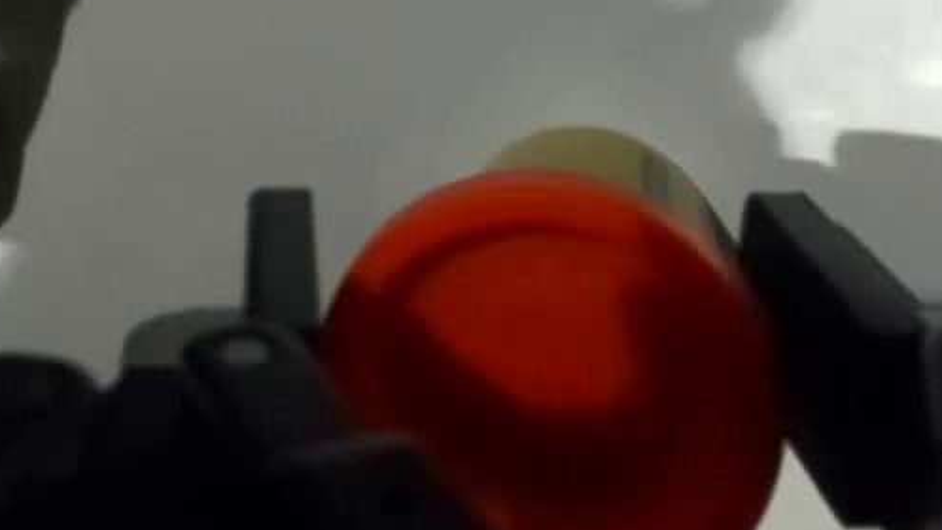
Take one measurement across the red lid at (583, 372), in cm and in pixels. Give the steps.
Actual size ~ 4.7 cm
Edges: (402, 212), (755, 524)
Apparent size = sqrt((755 - 402)**2 + (524 - 212)**2) = 471 px
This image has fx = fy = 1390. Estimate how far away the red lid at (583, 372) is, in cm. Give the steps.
Depth = focal length * actual size / apparent size = 1390 * 4.7 / 471 = 13.9 cm
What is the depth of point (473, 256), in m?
0.145
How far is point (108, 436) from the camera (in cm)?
11.8
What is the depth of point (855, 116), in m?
0.188
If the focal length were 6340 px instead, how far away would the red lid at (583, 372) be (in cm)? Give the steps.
Depth = focal length * actual size / apparent size = 6340 * 4.7 / 471 = 63.3 cm
